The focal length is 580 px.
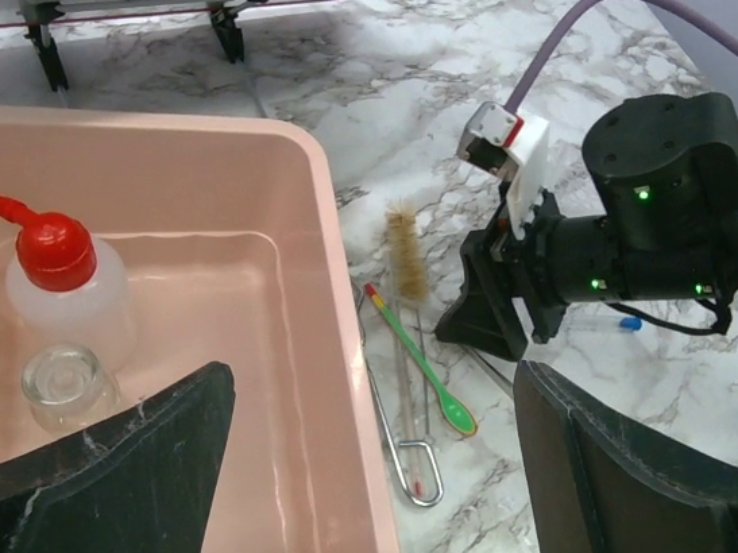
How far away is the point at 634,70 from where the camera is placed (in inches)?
28.96

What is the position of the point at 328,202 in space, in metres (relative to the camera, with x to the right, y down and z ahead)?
(-0.023, -0.042, 0.339)

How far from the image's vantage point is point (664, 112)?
28.3 centimetres

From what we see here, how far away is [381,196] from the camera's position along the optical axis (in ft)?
1.758

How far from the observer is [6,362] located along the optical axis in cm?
37.6

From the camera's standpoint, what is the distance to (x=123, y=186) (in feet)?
1.198

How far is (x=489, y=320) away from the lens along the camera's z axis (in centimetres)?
41.5

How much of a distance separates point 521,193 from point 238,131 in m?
0.171

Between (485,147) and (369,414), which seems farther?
(485,147)

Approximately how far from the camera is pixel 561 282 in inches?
14.46

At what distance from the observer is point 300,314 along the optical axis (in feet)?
1.264

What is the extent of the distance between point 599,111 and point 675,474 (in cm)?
68.3

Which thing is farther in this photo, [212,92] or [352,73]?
[352,73]

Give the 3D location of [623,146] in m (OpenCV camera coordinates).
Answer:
(0.127, -0.065, 0.286)

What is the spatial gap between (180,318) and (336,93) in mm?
276

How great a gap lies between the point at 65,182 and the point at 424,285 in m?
0.277

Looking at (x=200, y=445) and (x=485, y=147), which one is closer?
(x=200, y=445)
